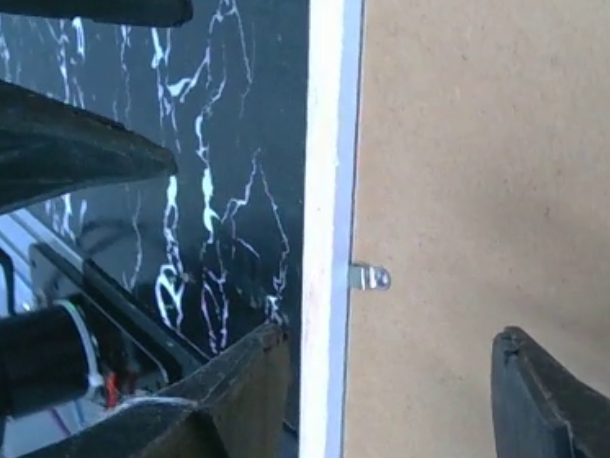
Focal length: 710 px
In terms of distance to the camera, between the spot at pixel x=547, y=316 and the spot at pixel x=391, y=391 the larger belongs to the spot at pixel x=391, y=391.
Depth-wise, of the spot at pixel x=316, y=309 and the spot at pixel x=556, y=386, the nearer is the spot at pixel x=556, y=386.
The camera sees the spot at pixel x=326, y=337 at a depth of 252 millimetres.
Measured in 3D, the distance from the spot at pixel x=329, y=118 to the spot at pixel x=547, y=316 is 93 millimetres.
The spot at pixel x=391, y=391 lies at a distance from the spot at pixel x=556, y=259 of about 86 millimetres.
